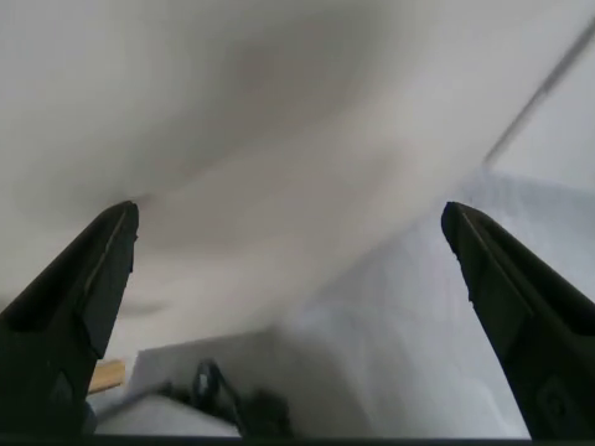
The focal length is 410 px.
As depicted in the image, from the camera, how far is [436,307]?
0.672 m

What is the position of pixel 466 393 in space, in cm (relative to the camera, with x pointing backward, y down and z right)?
(-63.7, 25.8, 25.4)

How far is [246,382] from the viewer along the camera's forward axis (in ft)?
2.317

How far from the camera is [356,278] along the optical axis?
27.79 inches

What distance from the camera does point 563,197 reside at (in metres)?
0.678

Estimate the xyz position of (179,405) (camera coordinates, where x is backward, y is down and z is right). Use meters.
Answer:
(-0.487, 0.224, -0.146)

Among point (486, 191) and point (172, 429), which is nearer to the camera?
point (172, 429)

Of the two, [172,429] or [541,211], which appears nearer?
[172,429]

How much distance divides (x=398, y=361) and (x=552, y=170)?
0.352 meters

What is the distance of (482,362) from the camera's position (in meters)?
0.642

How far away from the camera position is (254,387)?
70.3cm

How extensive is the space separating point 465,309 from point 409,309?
83mm

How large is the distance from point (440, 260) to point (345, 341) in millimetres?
205

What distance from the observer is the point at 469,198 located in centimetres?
69.4

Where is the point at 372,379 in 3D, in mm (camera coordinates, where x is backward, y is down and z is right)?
(-666, 252, 119)

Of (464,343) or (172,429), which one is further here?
(464,343)

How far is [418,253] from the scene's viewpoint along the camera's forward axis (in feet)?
2.288

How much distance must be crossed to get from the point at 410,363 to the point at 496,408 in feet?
0.427

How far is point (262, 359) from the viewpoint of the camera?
2.324 feet

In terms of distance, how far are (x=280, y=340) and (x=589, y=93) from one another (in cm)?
54.0

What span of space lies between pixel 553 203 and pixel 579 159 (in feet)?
0.603
